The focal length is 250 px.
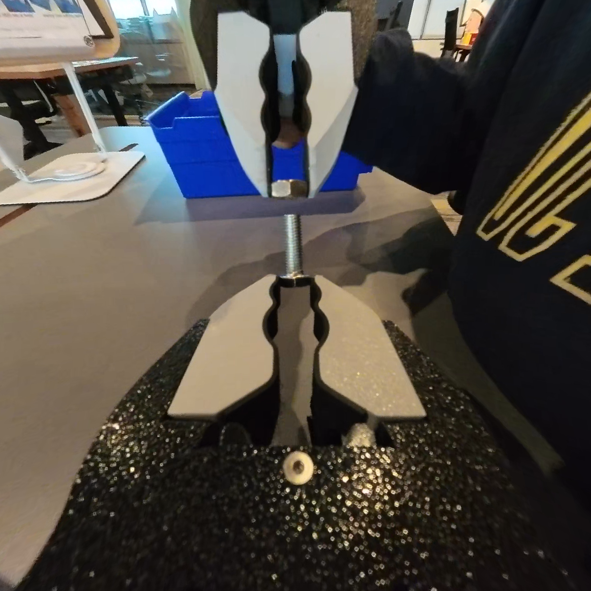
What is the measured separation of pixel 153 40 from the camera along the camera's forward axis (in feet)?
14.74

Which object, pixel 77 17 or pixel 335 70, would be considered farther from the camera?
pixel 77 17

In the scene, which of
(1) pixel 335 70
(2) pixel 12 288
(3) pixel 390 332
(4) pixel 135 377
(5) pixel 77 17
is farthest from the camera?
(5) pixel 77 17

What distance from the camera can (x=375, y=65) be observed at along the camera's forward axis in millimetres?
207

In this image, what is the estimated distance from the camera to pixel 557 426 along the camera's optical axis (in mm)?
121

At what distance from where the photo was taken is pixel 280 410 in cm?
16.5

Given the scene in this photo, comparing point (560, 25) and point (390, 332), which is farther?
point (560, 25)

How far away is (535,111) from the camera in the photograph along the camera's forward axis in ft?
0.45

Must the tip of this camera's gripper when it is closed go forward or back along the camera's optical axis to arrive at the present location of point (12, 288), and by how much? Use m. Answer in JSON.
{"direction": "forward", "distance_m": 0.103}

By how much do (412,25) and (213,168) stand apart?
651.3 centimetres

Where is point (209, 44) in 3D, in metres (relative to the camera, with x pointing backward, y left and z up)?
(-0.124, 0.043, 0.126)

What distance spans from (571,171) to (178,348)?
17.7 centimetres

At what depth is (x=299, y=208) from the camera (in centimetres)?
35.9

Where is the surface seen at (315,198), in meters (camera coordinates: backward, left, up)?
(-0.382, -0.031, 0.150)

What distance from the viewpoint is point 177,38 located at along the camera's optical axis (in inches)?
177.57

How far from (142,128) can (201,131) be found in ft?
1.74

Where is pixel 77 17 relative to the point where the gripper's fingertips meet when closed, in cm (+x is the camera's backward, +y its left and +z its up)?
(-22.6, 32.6, 40.6)

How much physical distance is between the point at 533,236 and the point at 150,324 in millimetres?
267

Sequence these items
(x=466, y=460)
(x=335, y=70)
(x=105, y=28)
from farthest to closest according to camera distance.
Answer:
(x=105, y=28) → (x=335, y=70) → (x=466, y=460)

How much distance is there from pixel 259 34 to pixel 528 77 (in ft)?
0.52

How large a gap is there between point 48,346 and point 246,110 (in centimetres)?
23.3

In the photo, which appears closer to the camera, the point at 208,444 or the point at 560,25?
the point at 208,444

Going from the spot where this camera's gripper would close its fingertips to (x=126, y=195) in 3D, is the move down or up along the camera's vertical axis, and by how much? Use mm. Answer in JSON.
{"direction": "up", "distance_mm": 148}

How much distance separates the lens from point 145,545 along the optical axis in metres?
0.04

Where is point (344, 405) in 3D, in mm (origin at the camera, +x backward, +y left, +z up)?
(-67, -13, -30)

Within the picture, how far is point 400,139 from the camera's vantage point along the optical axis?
0.24 metres

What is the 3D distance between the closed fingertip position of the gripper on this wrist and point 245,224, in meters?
0.21
